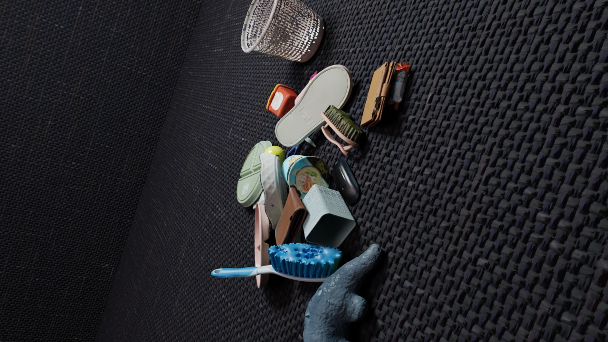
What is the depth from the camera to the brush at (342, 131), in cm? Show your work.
Opposite edges: (325, 110), (357, 146)
Real size across the view ≈ 11.5 cm
Apparent size = √((357 - 325)² + (146 - 110)²) = 48 px
Focal length ≈ 440 px
Distance from the camera = focal length · real size / apparent size = 440 · 11.5 / 48 = 105.4 cm
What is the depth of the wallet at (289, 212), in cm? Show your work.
Opposite edges: (295, 188), (276, 244)
Real size across the view ≈ 13.7 cm
Apparent size = √((295 - 276)² + (244 - 188)²) = 59 px
Distance from the camera = focal length · real size / apparent size = 440 · 13.7 / 59 = 102.2 cm
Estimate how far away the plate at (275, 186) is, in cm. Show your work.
Opposite edges: (264, 151), (276, 226)
Real size across the view ≈ 19.9 cm
Apparent size = √((276 - 264)² + (226 - 151)²) = 76 px
Distance from the camera = focal length · real size / apparent size = 440 · 19.9 / 76 = 115.2 cm
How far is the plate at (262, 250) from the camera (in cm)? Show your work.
Opposite edges: (260, 202), (260, 288)
Real size across the view ≈ 23.0 cm
Apparent size = 288 - 202 = 86 px
Distance from the camera = focal length · real size / apparent size = 440 · 23.0 / 86 = 117.7 cm
